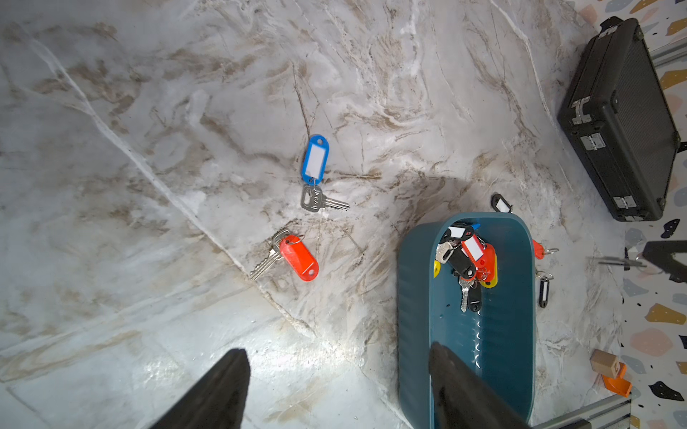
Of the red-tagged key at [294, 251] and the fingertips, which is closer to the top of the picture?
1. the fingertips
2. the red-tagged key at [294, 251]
2. the red-tagged key at [294, 251]
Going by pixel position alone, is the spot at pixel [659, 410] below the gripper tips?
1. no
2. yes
2. yes
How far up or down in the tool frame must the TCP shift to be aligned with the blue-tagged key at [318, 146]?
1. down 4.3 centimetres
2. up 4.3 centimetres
2. up 4.3 centimetres
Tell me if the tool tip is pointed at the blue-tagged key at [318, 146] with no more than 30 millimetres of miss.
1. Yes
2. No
2. No
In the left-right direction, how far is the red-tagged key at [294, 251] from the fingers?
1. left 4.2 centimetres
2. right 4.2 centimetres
1. left 4.2 centimetres
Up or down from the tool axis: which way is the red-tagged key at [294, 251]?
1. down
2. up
1. down
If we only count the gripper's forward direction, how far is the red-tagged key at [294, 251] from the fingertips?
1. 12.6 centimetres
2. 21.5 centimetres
1. 12.6 centimetres
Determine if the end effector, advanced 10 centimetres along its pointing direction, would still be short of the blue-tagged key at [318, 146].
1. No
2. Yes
2. Yes
